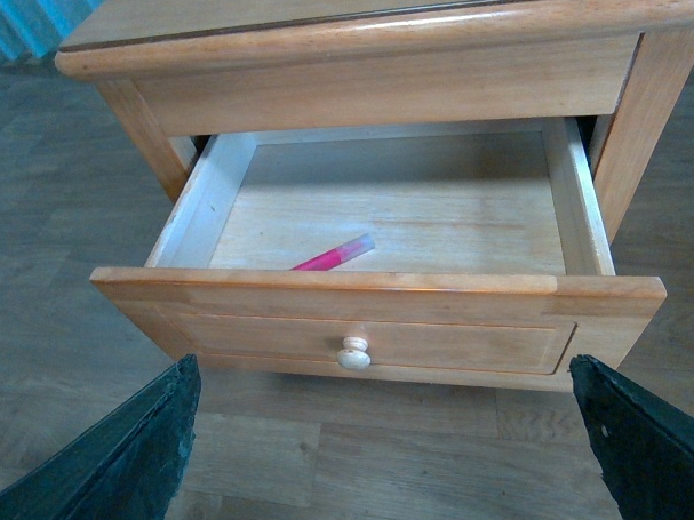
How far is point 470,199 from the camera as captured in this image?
452 millimetres

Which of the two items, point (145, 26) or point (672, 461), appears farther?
point (145, 26)

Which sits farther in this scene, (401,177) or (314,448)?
(314,448)

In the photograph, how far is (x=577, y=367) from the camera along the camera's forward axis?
9.9 cm

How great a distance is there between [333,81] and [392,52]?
0.167 ft

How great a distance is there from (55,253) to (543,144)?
98.4 cm

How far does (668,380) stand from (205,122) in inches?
25.16

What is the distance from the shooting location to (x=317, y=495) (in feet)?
1.930

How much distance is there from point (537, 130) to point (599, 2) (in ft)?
0.739

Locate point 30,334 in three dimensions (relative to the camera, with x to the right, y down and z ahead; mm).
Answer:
(-603, 142, 849)

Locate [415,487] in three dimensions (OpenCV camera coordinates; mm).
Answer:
(87, 289, 574)

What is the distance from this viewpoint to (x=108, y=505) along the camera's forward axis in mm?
69

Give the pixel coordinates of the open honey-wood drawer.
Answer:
(375, 284)

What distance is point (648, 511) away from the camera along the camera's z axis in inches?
3.06

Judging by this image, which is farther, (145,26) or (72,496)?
(145,26)

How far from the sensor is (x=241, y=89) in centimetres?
36.2

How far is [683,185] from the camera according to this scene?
77.2 cm

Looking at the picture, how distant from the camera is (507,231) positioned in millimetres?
421
